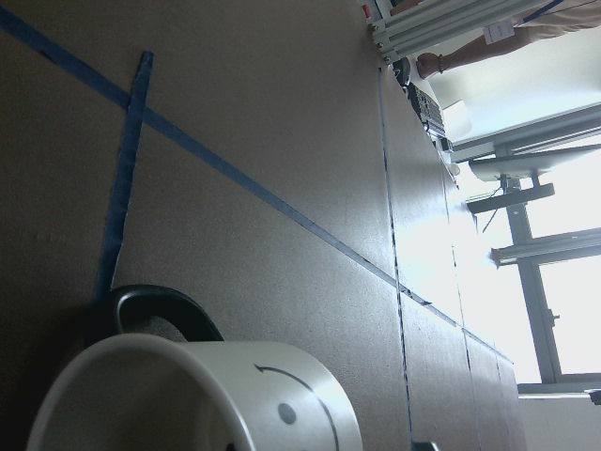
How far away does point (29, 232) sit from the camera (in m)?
0.168

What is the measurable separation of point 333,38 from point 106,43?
1.160ft

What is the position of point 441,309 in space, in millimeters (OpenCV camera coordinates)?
(235, 137, 726)

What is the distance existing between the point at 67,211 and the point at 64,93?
0.054m

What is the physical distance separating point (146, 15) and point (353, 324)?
0.301 m

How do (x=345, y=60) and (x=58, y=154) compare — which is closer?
(x=58, y=154)

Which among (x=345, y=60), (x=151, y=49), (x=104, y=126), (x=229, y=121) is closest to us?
(x=104, y=126)

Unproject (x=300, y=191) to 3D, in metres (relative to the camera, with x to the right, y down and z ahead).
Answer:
(0.000, -0.031, 0.370)

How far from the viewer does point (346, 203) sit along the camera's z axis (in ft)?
1.492

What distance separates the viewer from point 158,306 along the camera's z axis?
20.4 centimetres

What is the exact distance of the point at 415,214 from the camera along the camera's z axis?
0.692 meters

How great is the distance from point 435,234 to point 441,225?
0.075m

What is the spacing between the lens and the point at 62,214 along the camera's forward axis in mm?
181

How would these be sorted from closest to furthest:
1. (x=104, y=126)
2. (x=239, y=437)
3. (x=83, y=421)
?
(x=239, y=437)
(x=83, y=421)
(x=104, y=126)

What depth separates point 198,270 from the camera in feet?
0.801

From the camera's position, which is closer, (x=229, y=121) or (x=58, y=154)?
(x=58, y=154)

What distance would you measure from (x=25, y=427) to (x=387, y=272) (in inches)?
16.55

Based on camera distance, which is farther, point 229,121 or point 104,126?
point 229,121

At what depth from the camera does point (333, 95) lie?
0.480 meters

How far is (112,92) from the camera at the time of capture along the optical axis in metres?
0.215

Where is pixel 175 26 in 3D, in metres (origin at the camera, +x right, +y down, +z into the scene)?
(-0.077, -0.123, 0.268)

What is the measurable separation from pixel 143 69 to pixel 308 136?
0.628ft

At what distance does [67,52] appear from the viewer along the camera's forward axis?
19.7 centimetres
